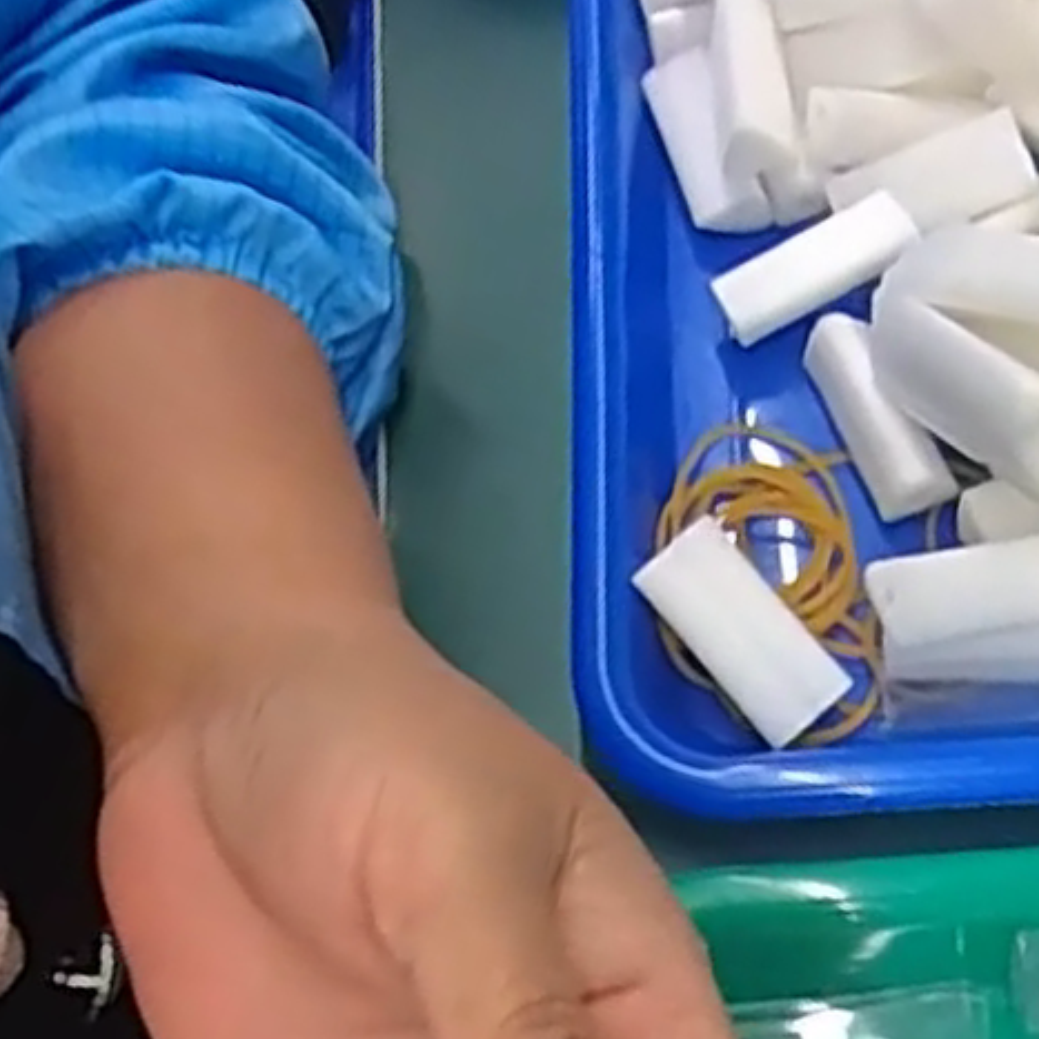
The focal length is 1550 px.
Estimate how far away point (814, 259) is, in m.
0.34
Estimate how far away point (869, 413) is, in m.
0.33
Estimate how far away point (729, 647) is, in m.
0.31
